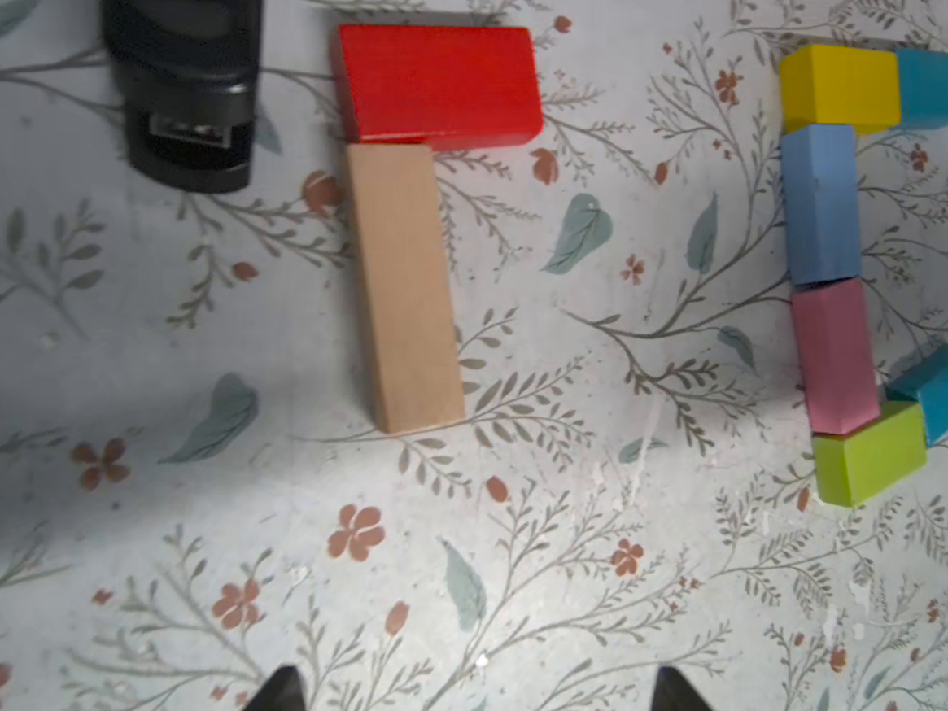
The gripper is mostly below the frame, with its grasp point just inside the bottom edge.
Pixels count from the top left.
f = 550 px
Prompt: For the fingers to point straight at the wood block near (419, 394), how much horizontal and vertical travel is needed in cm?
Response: 1.6 to the left, 1.6 up

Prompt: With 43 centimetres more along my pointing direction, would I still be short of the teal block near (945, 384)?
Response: No.

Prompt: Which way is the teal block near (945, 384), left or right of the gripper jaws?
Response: right

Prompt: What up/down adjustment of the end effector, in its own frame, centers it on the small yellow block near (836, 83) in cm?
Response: 9.1 up

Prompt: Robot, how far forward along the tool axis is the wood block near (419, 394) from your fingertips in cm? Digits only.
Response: 7.5

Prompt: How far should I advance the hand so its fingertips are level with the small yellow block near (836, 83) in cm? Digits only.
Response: 19.6

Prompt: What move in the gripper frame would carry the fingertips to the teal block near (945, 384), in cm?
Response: 23.3 to the right, 3.3 down, 17.8 forward

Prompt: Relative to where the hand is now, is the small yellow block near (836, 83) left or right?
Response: right

